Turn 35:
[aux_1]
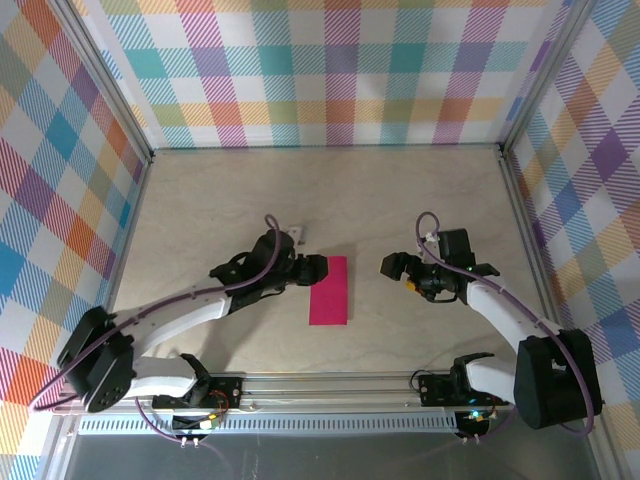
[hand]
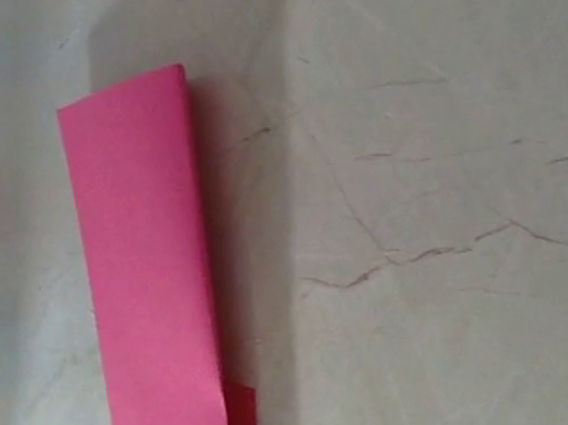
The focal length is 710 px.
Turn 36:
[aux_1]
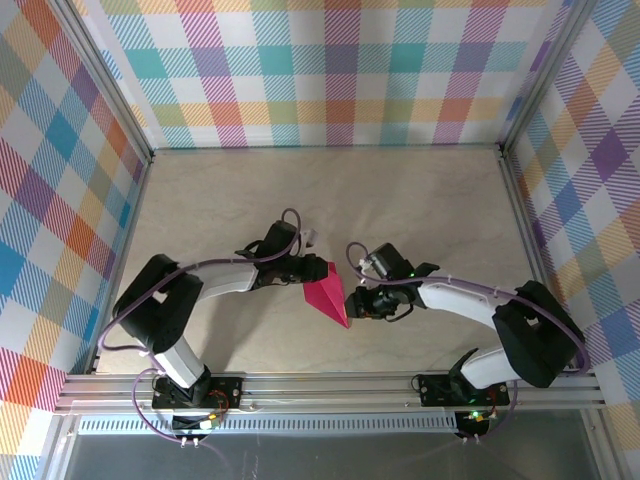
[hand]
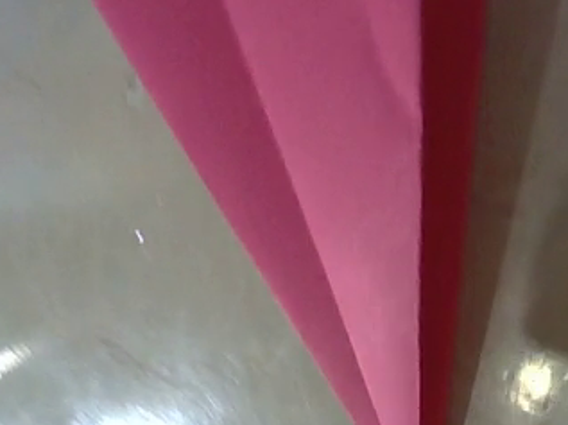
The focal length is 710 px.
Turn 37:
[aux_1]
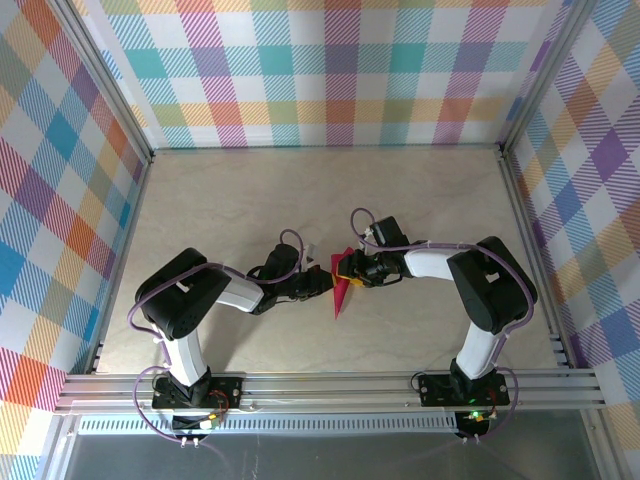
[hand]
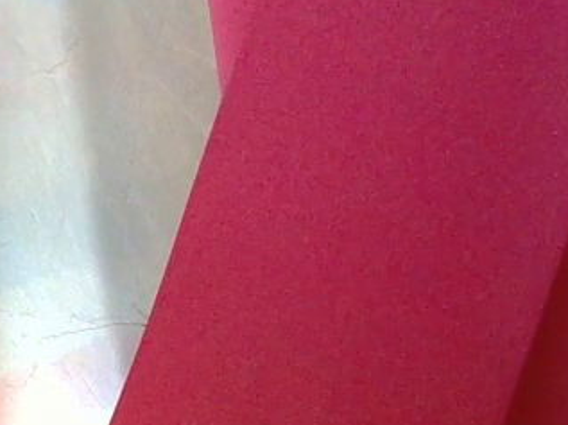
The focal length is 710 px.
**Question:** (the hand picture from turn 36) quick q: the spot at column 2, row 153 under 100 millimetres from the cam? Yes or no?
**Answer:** no

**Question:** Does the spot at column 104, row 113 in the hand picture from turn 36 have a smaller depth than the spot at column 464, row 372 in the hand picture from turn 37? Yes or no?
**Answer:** no

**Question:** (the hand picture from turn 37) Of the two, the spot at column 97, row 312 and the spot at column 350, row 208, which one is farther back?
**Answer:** the spot at column 97, row 312

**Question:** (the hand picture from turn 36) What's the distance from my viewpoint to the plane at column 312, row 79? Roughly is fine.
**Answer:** about 118 millimetres

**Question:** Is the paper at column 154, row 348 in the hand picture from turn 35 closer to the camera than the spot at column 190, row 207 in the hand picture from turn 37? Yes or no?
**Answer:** no

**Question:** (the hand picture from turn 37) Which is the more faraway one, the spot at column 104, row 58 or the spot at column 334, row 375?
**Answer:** the spot at column 104, row 58

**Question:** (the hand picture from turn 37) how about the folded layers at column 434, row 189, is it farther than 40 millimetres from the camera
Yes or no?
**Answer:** yes

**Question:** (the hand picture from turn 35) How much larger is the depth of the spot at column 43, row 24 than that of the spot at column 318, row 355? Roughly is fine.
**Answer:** about 108 millimetres

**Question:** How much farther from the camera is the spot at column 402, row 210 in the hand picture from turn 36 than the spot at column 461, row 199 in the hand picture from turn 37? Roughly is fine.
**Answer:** 37 millimetres

